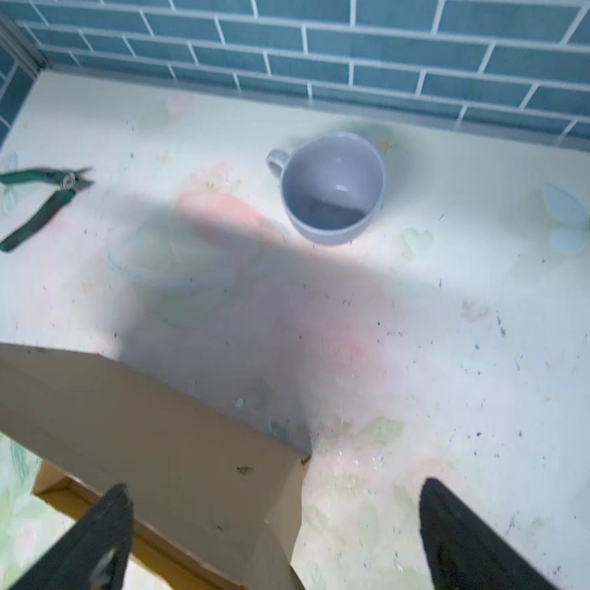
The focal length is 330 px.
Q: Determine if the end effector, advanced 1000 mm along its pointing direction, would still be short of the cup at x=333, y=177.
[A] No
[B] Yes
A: A
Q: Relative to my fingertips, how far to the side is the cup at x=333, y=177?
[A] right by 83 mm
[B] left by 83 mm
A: A
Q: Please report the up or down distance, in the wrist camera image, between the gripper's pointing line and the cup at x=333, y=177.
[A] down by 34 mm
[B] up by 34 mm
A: B
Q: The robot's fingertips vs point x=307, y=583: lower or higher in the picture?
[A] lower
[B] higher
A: B
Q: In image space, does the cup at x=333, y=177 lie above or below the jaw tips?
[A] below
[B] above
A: B
